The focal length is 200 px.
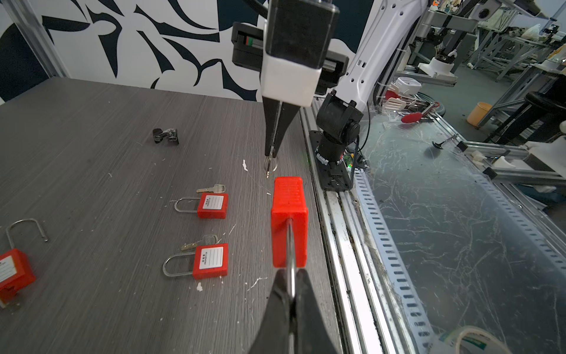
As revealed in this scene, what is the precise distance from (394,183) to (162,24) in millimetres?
738

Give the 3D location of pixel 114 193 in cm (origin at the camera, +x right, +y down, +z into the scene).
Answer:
(-31.1, 4.0, 34.9)

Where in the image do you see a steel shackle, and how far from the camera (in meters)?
(291, 251), 0.093 meters

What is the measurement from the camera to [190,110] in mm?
555

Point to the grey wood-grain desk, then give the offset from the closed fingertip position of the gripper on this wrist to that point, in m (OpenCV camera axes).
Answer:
[91, 138], offset (-0.429, -0.113, 0.331)

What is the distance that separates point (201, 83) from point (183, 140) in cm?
29.1

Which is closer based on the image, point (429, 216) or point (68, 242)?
point (68, 242)

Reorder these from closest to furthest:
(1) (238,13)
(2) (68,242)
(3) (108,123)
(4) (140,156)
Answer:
(2) (68,242)
(4) (140,156)
(3) (108,123)
(1) (238,13)

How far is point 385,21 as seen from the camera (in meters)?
0.34

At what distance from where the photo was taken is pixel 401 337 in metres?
0.27

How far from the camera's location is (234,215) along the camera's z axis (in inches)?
14.09

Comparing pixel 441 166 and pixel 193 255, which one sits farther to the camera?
pixel 441 166

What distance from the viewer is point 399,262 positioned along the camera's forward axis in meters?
0.34

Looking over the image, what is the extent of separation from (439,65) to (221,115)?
115.3 cm

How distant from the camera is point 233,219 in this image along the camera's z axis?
35.3 cm

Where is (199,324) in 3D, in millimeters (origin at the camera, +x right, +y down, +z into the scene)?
(-115, 183, 248)

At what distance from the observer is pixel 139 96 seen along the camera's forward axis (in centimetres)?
55.7

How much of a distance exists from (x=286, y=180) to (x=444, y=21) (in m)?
0.78

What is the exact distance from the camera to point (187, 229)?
0.33 meters
